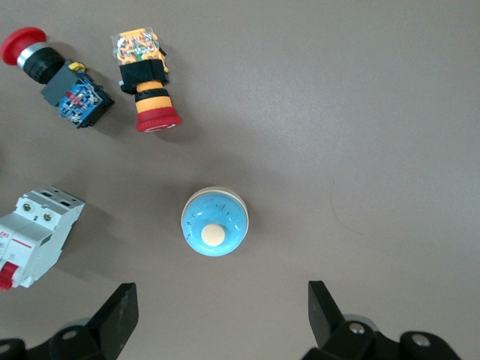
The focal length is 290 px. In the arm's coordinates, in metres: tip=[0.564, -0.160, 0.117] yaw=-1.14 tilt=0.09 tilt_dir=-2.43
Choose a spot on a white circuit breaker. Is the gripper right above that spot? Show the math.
White circuit breaker: at (30, 234)
Going straight down, the gripper lands at: (225, 231)
Offset right in the picture: about -0.152 m
Offset up in the picture: about 0.007 m
Picture right, in the arm's axes = (cos(yaw), sin(yaw)) = (cos(-1.14), sin(-1.14)) = (0.418, -0.909)
Picture up, in the arm's axes = (-sin(yaw), cos(yaw)) = (0.909, 0.418)
Move = offset right * picture right + offset up * picture up = -0.152 * (0.418, -0.909) + 0.007 * (0.909, 0.418) = (-0.057, 0.141) m
Target = tip + move = (0.564, -0.160) + (-0.057, 0.141) = (0.507, -0.019) m
Distance to move = sqrt((-0.057)^2 + 0.141^2) = 0.152 m
Lined up (within 0.02 m)? 0.152 >= 0.02, so no
